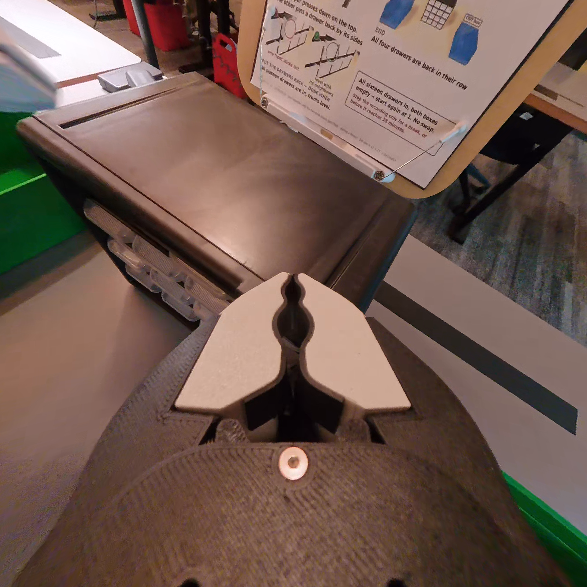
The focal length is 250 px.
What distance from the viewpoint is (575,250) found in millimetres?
1844

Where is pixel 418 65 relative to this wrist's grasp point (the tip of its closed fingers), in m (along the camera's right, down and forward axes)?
(0.129, -0.226, 0.109)

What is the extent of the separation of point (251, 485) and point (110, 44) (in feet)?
3.216

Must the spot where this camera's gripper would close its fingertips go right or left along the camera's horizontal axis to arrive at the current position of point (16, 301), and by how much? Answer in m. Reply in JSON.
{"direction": "left", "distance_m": 0.347}

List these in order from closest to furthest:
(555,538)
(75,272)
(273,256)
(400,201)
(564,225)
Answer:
(273,256), (400,201), (555,538), (75,272), (564,225)

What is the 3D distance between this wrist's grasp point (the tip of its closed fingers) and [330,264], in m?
0.029

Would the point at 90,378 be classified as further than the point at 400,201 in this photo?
Yes

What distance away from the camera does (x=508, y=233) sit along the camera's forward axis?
1.793 meters

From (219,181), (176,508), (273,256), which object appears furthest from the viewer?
(219,181)

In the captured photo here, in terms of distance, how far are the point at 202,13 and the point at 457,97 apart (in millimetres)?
2607

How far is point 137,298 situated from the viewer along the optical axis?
1.117ft

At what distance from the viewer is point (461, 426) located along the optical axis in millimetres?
61

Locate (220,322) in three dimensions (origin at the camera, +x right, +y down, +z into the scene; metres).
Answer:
(-0.027, 0.011, 0.092)

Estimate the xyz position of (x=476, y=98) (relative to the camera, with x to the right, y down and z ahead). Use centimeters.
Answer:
(18.2, -19.4, 24.5)

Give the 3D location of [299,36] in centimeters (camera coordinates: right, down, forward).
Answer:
(0.7, -30.7, 29.4)

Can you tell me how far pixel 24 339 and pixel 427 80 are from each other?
0.535 metres

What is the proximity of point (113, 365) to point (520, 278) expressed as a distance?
83.74 inches

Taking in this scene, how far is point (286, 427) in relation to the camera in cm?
30.2

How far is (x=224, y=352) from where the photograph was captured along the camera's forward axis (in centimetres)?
8.0

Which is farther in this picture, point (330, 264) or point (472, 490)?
point (330, 264)

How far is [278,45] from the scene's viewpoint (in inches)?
12.18

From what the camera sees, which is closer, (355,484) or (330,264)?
(355,484)

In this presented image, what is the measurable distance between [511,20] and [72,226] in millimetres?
540

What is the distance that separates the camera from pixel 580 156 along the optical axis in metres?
2.726

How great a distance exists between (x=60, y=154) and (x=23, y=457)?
0.950 feet

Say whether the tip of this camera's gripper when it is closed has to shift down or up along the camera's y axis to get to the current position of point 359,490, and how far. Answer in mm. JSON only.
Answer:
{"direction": "down", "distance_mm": 45}

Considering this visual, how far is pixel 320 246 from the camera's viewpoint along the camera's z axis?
0.164 m
